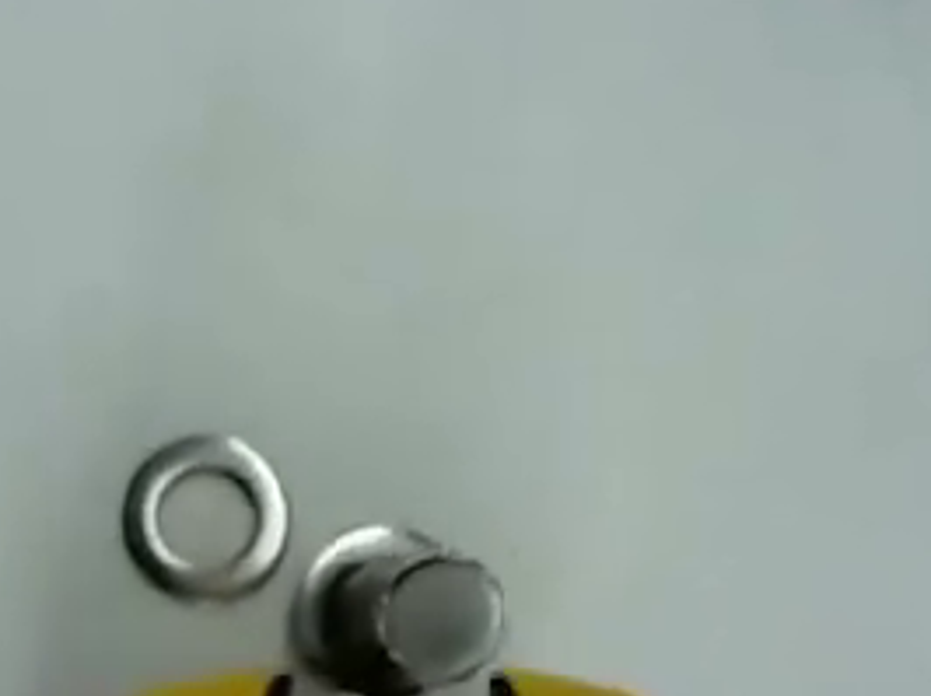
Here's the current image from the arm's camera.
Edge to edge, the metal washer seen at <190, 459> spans 36 mm.
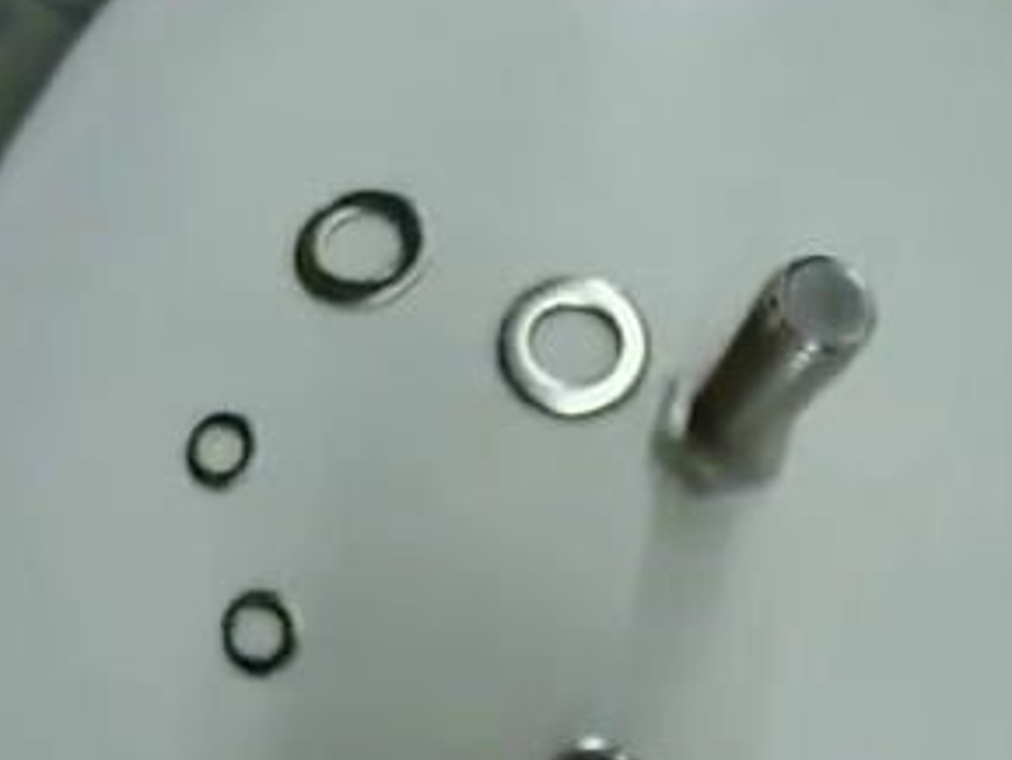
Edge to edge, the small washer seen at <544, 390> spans 35 mm.
